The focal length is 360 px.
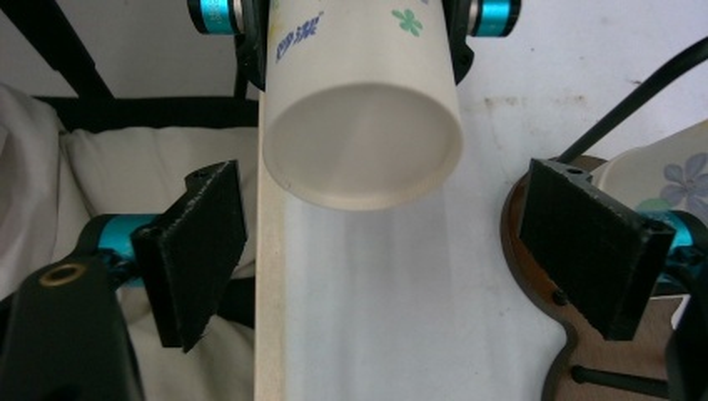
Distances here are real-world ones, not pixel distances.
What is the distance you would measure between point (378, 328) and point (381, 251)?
4.3cm

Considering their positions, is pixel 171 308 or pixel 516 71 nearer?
pixel 171 308

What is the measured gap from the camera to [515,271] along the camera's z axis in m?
0.207

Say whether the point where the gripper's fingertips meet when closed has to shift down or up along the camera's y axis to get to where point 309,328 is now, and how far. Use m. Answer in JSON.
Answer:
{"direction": "down", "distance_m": 0.063}

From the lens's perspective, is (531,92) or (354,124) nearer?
(354,124)

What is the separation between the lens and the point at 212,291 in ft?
0.282

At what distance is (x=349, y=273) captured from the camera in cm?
20.8

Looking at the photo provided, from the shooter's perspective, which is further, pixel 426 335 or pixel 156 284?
pixel 426 335

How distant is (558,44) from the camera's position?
0.277 meters

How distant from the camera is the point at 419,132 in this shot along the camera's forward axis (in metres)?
0.095

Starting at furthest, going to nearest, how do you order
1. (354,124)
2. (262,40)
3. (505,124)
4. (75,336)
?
1. (505,124)
2. (262,40)
3. (354,124)
4. (75,336)

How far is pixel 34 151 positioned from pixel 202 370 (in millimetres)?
242

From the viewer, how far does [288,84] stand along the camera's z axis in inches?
3.49

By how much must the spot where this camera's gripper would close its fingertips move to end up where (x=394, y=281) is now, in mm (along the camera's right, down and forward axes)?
(15, 40, 95)

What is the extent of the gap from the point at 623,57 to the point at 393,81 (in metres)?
0.289

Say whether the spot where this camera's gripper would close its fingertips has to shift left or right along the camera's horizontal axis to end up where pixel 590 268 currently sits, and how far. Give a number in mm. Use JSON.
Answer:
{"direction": "right", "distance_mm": 43}

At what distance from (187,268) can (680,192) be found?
0.167 m

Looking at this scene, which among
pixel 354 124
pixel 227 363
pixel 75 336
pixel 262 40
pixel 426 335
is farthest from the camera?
pixel 227 363

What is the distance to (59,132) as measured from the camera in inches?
14.21

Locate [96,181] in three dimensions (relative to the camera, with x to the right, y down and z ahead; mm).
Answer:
(-246, -18, 345)

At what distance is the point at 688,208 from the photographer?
131 mm

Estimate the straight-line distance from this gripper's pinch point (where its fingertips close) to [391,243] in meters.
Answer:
0.105

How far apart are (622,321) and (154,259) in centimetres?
9.1

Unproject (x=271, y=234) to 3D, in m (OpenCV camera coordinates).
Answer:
(-0.048, 0.020, 0.213)

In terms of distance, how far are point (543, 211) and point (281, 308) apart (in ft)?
0.486

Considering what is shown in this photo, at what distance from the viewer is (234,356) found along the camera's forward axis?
335 millimetres

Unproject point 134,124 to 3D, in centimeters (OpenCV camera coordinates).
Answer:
(-26.4, -9.1, 43.5)
